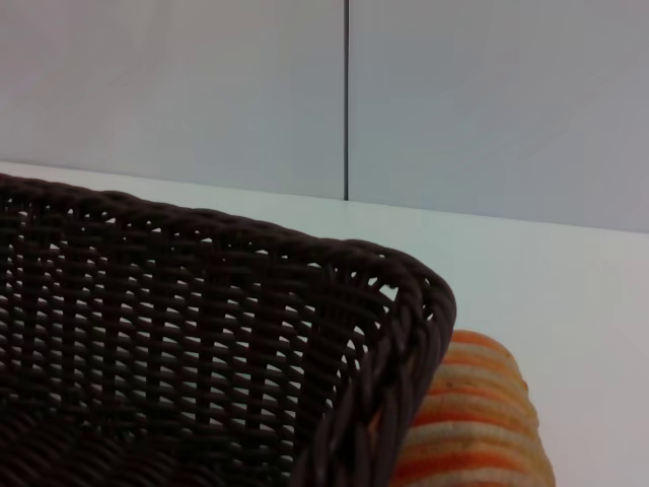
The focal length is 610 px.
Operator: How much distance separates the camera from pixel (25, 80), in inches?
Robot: ~21.9 inches.
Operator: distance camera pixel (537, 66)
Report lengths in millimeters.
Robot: ~404 millimeters.
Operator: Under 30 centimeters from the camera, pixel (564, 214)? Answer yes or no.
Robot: No.
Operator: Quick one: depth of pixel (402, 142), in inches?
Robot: ~18.1 inches.
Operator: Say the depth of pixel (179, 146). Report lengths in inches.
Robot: ~21.0 inches.
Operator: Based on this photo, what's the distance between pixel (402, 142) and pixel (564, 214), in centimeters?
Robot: ~13.1 centimeters.
